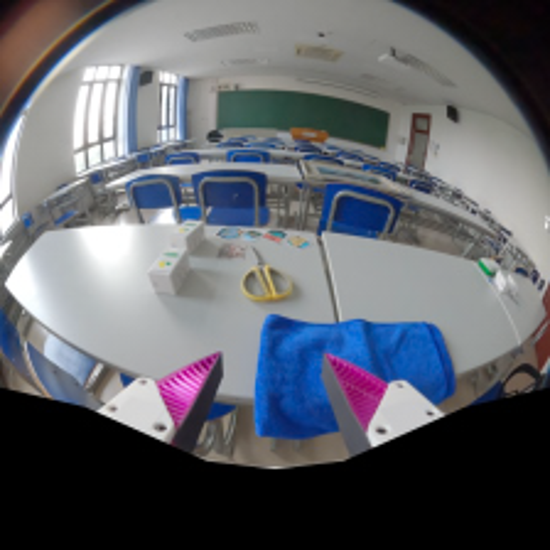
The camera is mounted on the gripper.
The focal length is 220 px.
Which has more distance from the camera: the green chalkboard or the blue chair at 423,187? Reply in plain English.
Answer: The green chalkboard is deeper.
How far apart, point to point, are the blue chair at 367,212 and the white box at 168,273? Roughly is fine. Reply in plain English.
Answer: It's about 36 inches.
